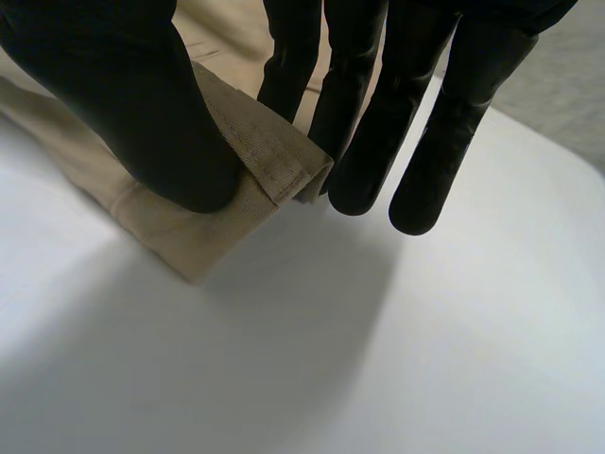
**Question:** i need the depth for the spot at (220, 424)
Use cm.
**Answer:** roughly 9.6 cm

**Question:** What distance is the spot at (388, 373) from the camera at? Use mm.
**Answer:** roughly 130 mm

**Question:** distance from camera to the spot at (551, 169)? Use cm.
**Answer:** roughly 44.3 cm

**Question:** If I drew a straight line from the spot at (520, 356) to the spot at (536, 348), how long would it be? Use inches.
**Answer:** roughly 0.6 in

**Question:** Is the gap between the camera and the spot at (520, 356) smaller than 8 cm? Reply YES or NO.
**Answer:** NO

